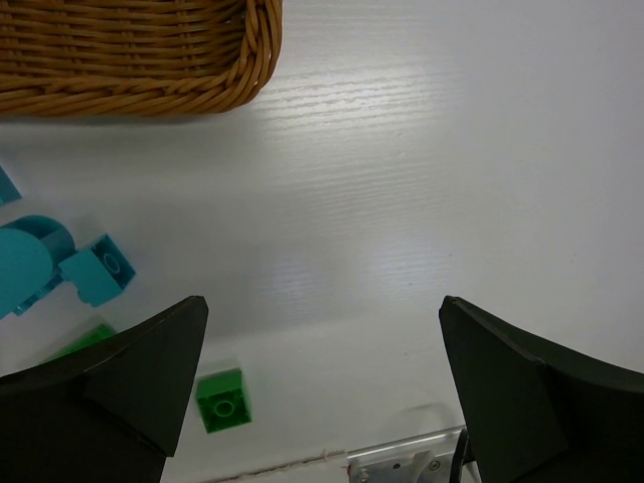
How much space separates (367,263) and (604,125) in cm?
20.5

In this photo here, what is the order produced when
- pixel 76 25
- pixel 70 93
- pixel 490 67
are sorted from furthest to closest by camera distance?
pixel 490 67 → pixel 76 25 → pixel 70 93

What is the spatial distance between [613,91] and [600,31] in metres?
0.043

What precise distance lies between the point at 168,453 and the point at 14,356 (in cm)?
20.7

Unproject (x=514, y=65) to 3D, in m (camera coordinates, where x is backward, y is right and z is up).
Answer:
(-0.264, 0.125, 0.121)

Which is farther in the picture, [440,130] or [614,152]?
[614,152]

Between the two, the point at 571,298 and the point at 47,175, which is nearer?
the point at 47,175

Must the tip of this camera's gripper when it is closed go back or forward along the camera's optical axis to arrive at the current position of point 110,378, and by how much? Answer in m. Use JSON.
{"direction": "back", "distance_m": 0.067}

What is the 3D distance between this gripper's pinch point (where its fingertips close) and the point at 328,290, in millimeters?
134

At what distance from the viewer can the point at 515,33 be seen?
0.845ft

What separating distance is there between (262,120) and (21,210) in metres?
0.149

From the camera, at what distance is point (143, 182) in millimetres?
236

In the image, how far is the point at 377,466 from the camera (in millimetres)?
331

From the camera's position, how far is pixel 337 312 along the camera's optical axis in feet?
0.950

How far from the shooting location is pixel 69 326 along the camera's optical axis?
252 millimetres

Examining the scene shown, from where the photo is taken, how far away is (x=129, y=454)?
0.296 feet

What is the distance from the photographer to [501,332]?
10.3 cm

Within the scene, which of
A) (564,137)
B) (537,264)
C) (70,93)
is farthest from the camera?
(537,264)

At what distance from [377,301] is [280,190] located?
109 millimetres

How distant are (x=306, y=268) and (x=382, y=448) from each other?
180mm

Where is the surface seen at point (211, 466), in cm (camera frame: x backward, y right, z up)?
(-30.6, -9.2, -17.2)

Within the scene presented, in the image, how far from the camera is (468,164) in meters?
0.278

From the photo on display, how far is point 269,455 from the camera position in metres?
0.315

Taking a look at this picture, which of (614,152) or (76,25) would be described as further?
(614,152)

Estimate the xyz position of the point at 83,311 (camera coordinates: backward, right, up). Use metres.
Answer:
(-0.251, -0.157, -0.042)

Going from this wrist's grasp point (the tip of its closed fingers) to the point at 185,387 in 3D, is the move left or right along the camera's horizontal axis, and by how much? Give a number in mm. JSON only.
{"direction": "left", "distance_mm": 43}

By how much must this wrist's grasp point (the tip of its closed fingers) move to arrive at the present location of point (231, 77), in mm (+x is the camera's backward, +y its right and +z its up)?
(-26, -40, 96)
